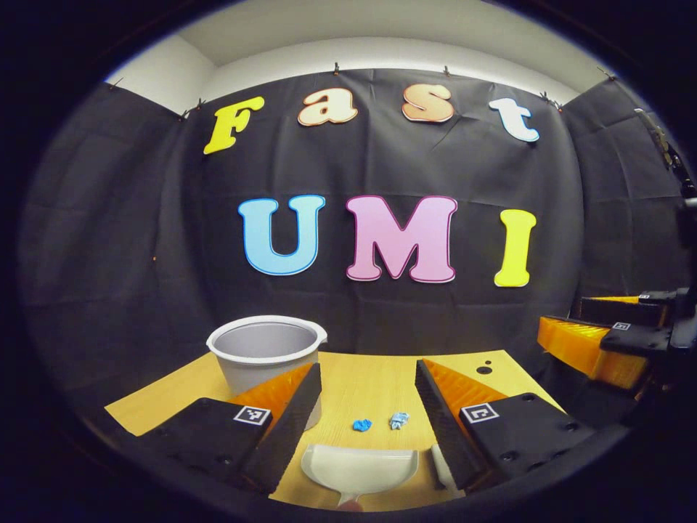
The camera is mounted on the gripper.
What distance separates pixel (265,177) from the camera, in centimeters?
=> Its depth is about 63.4 centimeters.
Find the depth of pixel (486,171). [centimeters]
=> The camera is 53.3 centimeters from pixel (486,171).
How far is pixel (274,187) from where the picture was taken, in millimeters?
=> Maybe 627 millimeters.
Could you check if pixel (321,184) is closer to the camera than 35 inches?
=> Yes
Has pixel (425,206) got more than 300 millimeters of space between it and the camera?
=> Yes
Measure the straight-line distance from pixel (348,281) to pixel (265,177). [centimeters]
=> My estimate is 43.4 centimeters.
